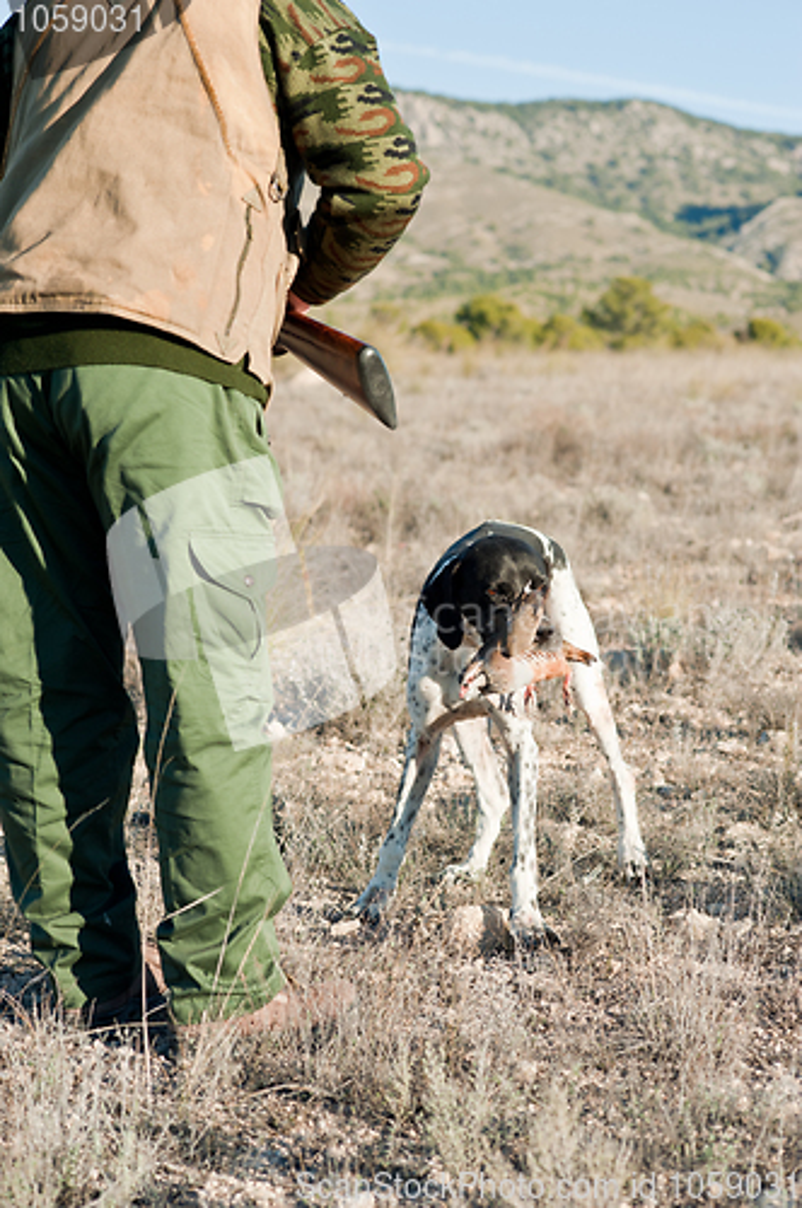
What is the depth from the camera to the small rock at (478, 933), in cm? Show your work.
Opposite edges: (450, 936), (513, 936)
True size across the line of sight ≈ 17.8 cm
Size in the image = 513 − 450 = 63 px
Focal length ≈ 960 px
Depth = focal length × true size ÷ size in the image = 960 × 17.8 ÷ 63 = 271.2 cm
